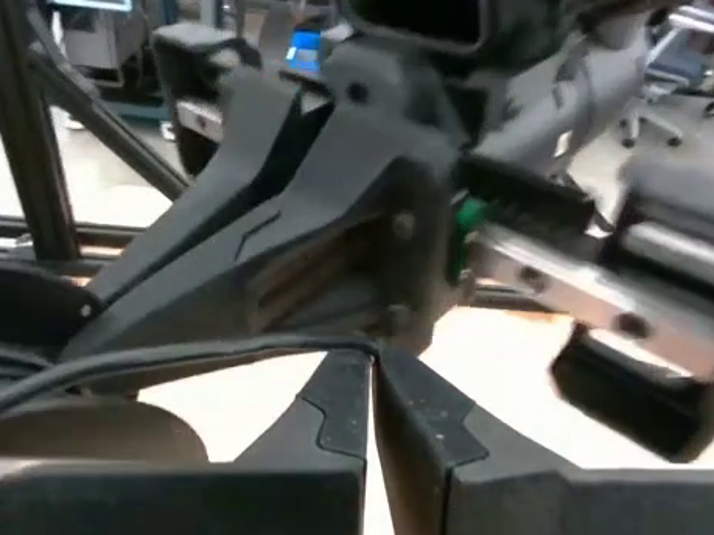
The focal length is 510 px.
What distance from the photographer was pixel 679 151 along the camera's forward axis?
3.113 meters

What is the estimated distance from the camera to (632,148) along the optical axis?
3.075 meters

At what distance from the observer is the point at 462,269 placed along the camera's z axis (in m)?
0.109

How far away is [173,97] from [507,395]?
0.427 m

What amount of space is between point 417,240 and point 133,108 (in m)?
2.433

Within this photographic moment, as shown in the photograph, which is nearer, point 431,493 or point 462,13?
point 431,493

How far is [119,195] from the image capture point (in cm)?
63.0

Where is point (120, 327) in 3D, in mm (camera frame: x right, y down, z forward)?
(-39, 10, 80)

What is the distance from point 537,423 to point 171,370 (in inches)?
17.82

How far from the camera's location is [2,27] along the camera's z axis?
360mm

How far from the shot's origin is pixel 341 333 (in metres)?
0.108

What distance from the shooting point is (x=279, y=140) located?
10.4cm

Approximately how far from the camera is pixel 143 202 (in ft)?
2.058

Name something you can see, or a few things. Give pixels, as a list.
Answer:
- cord strand [137,358]

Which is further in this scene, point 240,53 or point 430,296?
point 240,53

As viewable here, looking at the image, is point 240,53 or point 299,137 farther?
point 240,53

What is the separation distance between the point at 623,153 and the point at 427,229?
331.5 cm

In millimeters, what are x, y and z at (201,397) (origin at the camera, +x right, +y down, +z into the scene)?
(-137, 113, 431)
